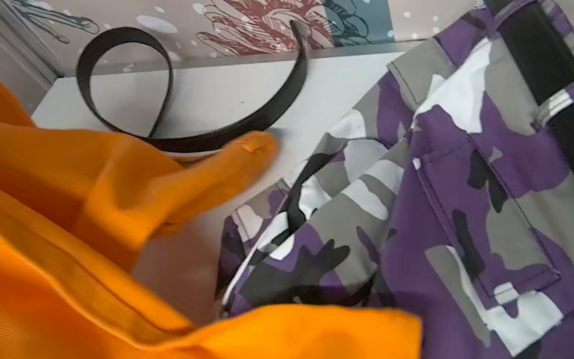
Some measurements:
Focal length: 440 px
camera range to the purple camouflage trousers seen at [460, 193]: 0.360 m.
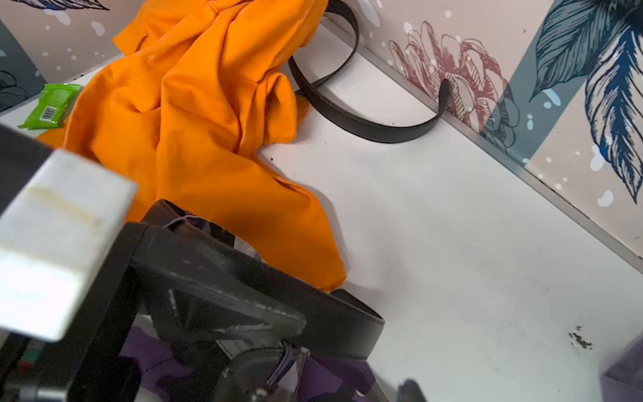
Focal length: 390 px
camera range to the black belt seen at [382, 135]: 0.583 m.
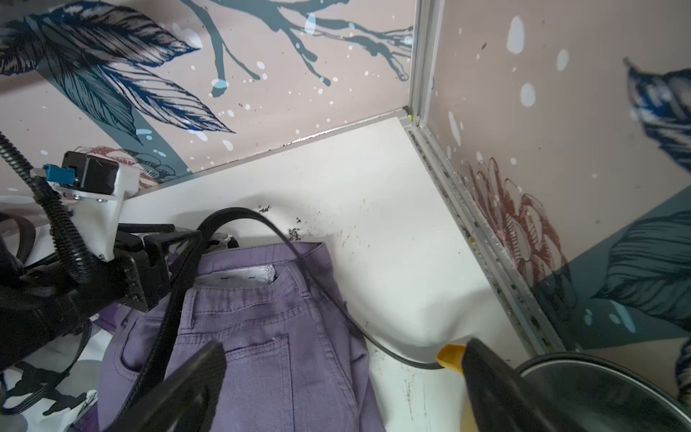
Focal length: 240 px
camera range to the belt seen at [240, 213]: 0.472 m.
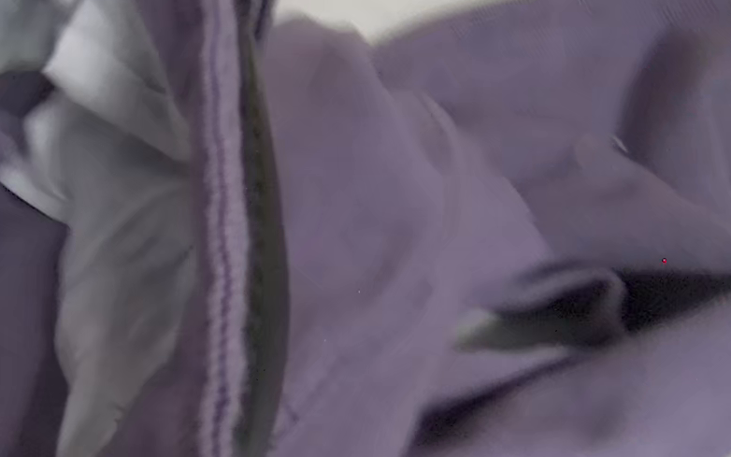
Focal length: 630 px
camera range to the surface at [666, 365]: 0.206 m.
